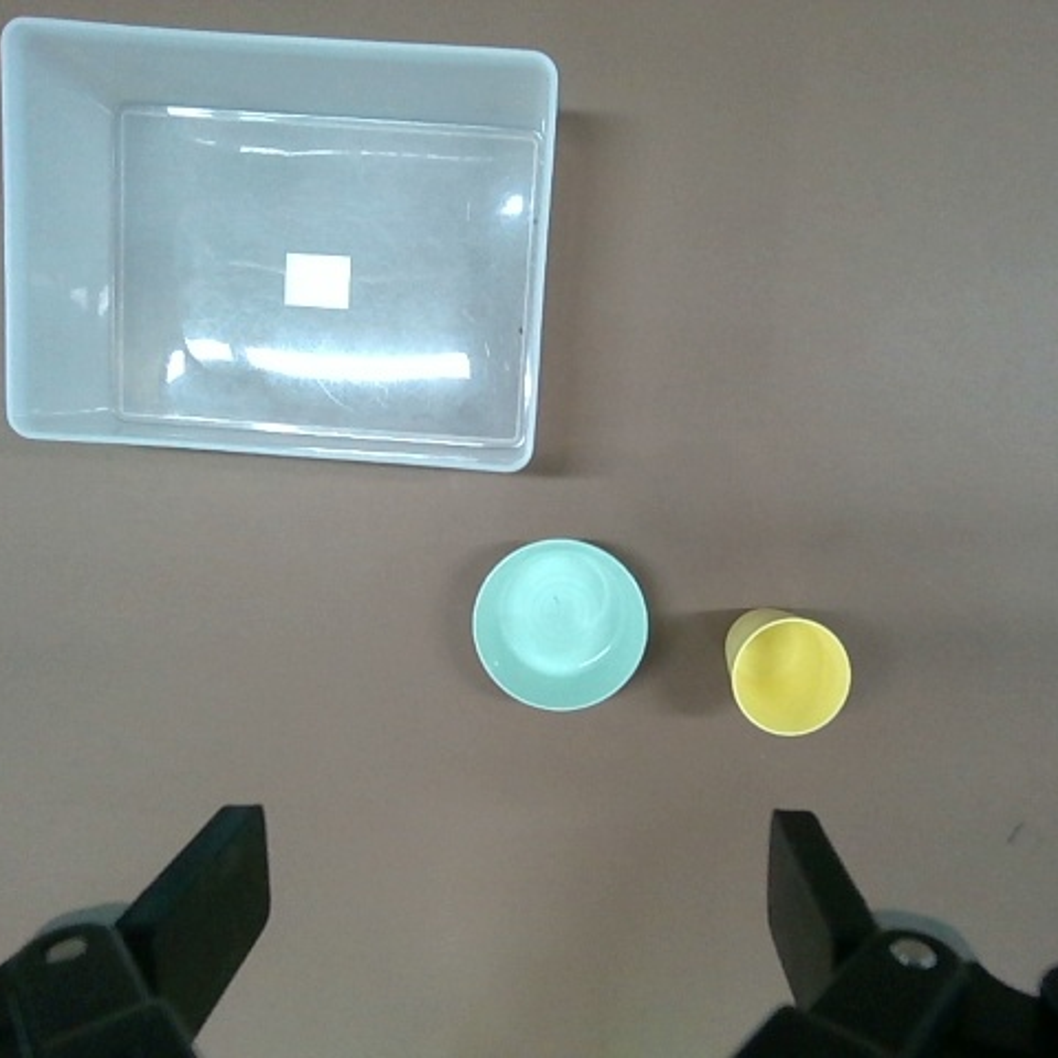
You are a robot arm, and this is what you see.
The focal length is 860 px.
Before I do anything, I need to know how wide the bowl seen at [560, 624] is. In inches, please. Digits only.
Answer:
4.9
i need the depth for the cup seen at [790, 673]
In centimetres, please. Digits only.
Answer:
57.3
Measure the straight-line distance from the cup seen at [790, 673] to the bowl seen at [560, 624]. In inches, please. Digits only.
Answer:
6.4
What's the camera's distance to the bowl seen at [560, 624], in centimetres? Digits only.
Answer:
62.0
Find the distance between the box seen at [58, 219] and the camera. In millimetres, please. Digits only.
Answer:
538
